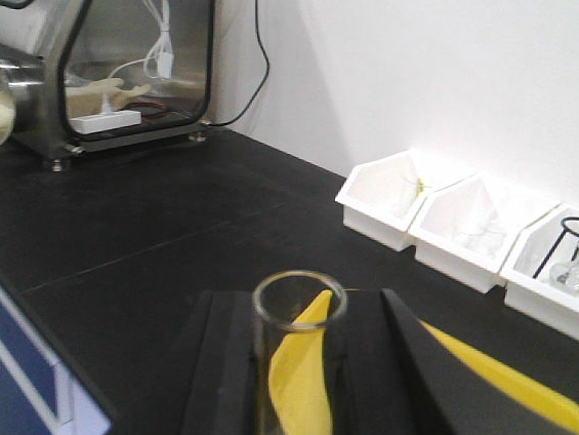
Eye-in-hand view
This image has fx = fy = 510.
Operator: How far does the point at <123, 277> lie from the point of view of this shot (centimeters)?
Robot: 75.4 cm
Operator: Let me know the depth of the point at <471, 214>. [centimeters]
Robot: 97.8 cm
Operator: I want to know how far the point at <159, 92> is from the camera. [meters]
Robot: 1.222 m
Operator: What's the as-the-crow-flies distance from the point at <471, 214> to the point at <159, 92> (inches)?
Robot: 30.4 in
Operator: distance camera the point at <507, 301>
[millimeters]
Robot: 792 mm
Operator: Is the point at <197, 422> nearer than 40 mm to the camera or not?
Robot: no
